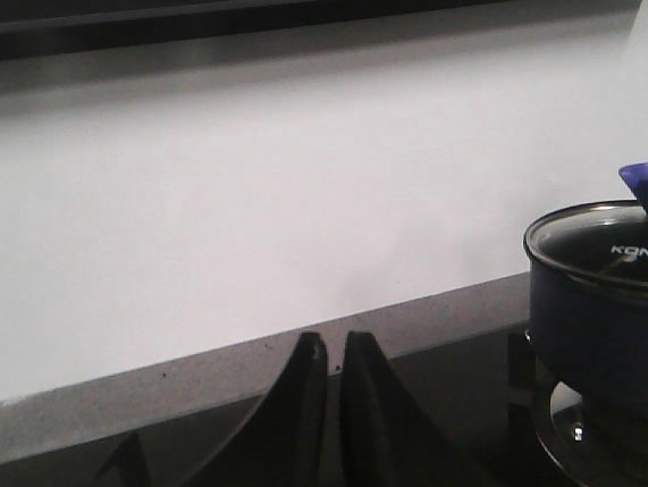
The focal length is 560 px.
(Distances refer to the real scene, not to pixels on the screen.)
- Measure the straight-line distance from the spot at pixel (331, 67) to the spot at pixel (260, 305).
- Around 0.242 m.
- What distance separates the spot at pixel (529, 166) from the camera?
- Maybe 0.597 m.
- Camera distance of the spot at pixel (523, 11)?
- Looks like 0.534 m.
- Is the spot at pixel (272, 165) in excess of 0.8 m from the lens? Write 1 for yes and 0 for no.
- 0
